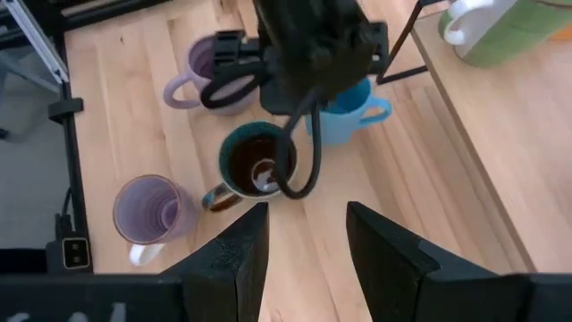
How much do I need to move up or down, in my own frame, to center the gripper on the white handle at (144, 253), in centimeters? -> 17.8 cm down
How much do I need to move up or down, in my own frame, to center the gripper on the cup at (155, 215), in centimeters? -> 16.9 cm down
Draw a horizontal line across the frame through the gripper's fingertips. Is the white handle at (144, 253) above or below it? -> Below
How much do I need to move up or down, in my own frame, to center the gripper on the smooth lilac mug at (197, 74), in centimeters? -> 2.7 cm up
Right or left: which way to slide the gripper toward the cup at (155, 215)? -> Left
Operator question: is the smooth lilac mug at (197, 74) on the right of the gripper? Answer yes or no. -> No
